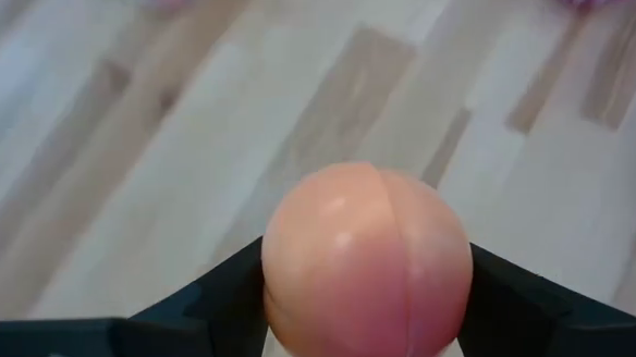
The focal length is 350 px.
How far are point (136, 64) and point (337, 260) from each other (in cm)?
26.9

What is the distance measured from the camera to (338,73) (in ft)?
0.81

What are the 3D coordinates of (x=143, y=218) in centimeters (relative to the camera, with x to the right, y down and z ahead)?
(-12.0, 2.7, 24.3)

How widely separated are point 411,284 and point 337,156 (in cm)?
16.3

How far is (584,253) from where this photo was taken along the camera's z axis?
0.19 metres

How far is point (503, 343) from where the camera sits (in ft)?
0.23

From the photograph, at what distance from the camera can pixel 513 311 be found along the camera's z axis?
0.218ft

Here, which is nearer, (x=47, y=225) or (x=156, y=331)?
(x=156, y=331)

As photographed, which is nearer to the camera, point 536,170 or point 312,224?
point 312,224

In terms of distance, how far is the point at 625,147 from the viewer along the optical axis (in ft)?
0.67

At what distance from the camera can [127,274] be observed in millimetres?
234

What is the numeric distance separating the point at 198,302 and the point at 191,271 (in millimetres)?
178

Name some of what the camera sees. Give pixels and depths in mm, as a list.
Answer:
- peach-pink fruit [367,266]: 73 mm

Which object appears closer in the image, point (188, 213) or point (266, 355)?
point (266, 355)

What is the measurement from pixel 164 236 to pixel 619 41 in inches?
12.49

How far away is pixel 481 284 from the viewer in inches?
3.04

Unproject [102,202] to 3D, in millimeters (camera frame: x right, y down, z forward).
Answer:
(-153, 18, 250)

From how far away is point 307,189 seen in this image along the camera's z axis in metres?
0.09
